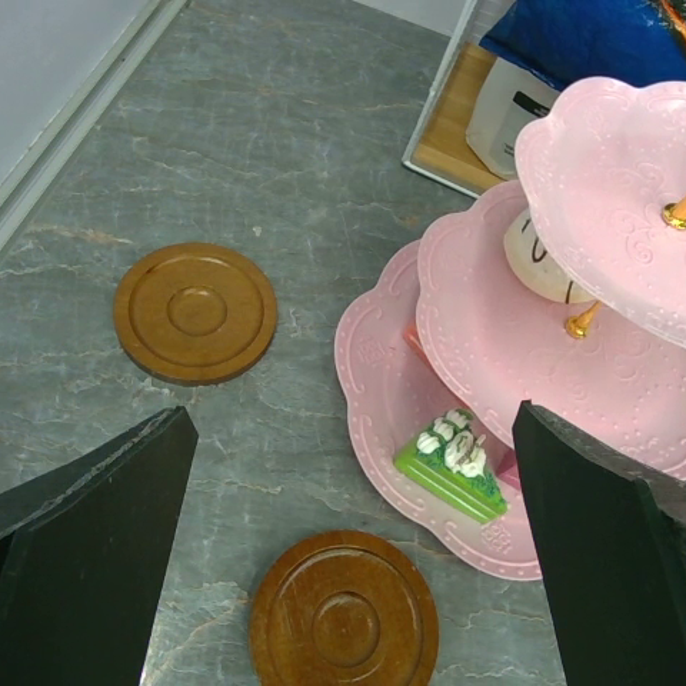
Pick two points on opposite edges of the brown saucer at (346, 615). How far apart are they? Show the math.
True size ≈ 10.7 cm
Edge pixels: (250, 608), (435, 608)
Apparent size = 435 − 250 = 185 px
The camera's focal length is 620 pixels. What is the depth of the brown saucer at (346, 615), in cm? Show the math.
Distance = focal length × true size / apparent size = 620 × 10.7 / 185 = 35.9 cm
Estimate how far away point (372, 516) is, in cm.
39.1
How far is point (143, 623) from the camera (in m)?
0.113
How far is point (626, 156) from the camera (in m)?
0.289
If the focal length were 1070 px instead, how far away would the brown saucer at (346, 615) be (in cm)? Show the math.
Distance = focal length × true size / apparent size = 1070 × 10.7 / 185 = 61.9 cm
